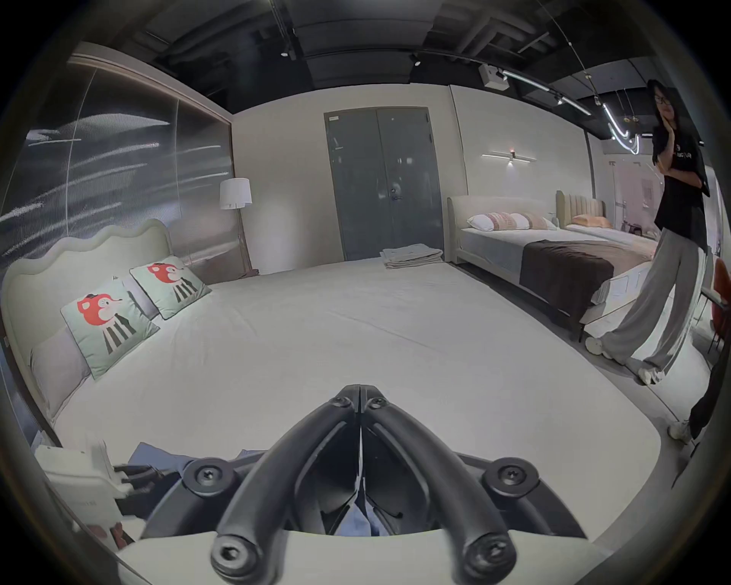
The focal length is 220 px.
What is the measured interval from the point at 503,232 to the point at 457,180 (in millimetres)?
1136

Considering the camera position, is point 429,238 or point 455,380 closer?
point 455,380

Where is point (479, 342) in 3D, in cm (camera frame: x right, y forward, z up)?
(24.9, 42.4, -10.7)

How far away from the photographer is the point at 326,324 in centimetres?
59.9

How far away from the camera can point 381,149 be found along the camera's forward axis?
96.88 inches

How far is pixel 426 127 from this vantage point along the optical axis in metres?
2.354

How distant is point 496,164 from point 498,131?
59.9 cm

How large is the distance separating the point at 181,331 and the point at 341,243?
241.0 cm

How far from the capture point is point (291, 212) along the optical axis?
2679mm

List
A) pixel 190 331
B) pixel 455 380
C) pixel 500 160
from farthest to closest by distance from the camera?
pixel 500 160 > pixel 190 331 > pixel 455 380

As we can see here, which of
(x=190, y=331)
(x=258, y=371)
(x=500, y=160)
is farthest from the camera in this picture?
(x=500, y=160)

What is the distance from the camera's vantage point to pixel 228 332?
24.14 inches

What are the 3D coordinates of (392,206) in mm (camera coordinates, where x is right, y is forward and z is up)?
(357, 2745, 1167)

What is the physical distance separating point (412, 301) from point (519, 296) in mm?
1584

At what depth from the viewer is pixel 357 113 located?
7.417 feet

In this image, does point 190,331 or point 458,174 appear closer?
point 190,331

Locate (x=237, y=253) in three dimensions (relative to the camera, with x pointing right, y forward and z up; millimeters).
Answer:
(-1670, 2459, 524)

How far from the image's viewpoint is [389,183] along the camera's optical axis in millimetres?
2634

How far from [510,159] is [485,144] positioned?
506 millimetres

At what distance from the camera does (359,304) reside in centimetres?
69.9

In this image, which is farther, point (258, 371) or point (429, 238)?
point (429, 238)

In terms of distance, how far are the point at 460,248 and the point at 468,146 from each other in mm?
1562

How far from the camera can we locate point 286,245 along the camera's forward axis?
2.824 metres
